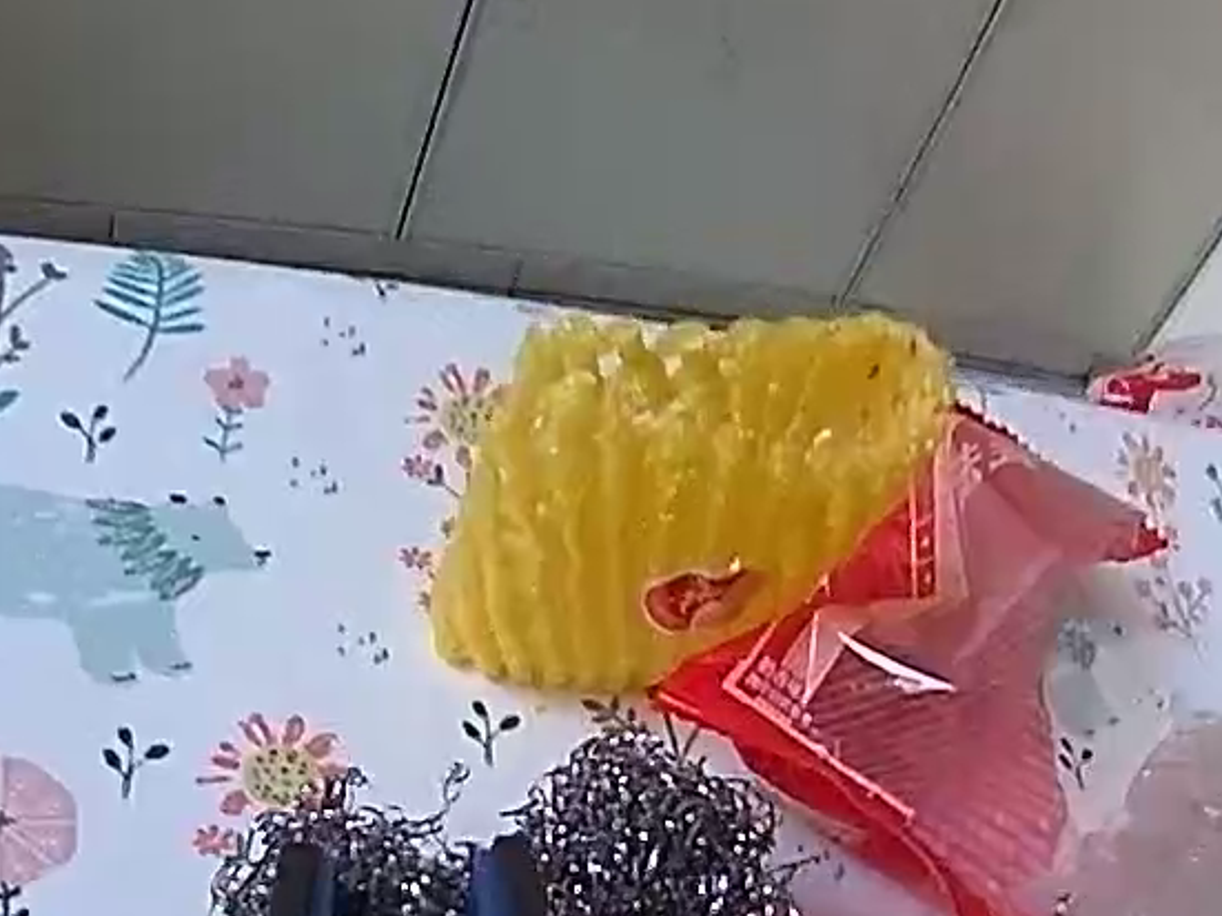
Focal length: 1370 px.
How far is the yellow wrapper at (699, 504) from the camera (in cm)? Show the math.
True size ≈ 5.7 cm
Endpoints: (462, 504), (890, 504)
Size in pixels = 890 - 462 = 428 px
Depth = focal length * true size / size in pixels = 1370 * 5.7 / 428 = 18.2 cm
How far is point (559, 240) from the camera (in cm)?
104.1
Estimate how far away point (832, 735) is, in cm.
18.8
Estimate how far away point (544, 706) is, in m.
0.217
